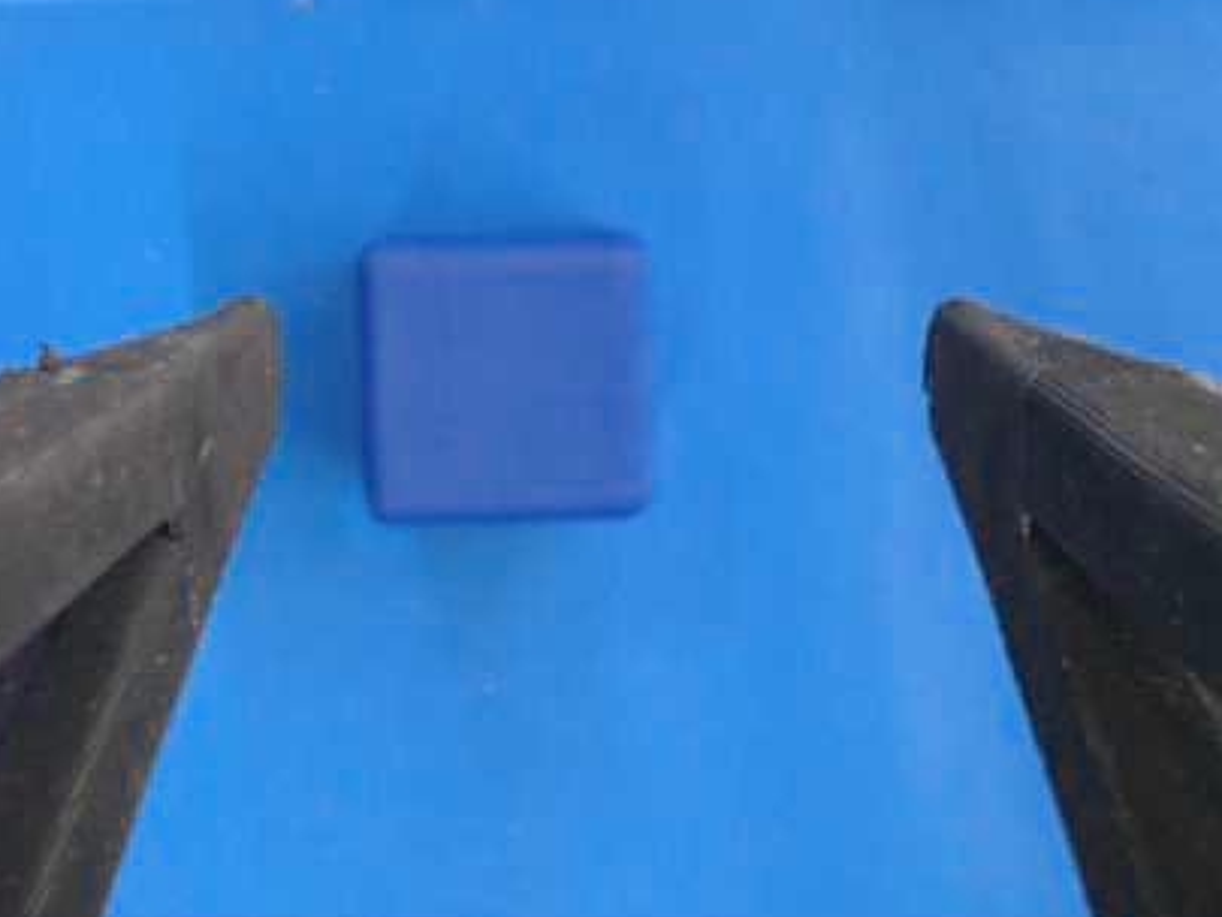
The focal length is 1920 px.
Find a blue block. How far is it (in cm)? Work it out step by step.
Position in the image: (505, 372)
Edges: (364, 379), (651, 372)
Size in the image = sqrt((651 - 364)^2 + (379 - 372)^2) = 287 px
True size ≈ 4.0 cm
Depth = focal length * true size / size in the image = 1920 * 4.0 / 287 = 26.8 cm
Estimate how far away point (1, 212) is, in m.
0.301
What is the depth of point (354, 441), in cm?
30.5
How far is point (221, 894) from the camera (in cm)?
30.8
